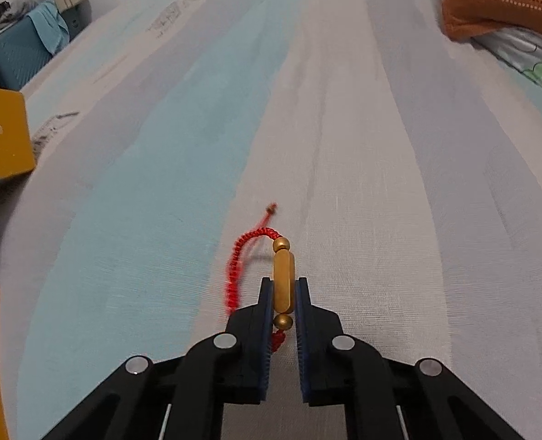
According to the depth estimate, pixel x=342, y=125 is 10.3in from the camera.
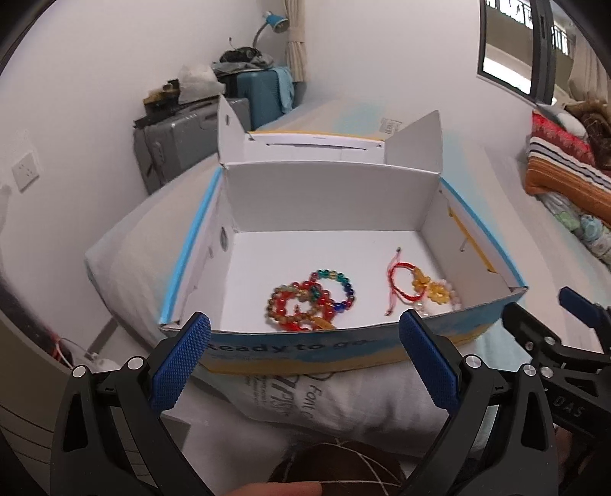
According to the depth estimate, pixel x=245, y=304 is 11.2in from the camera.
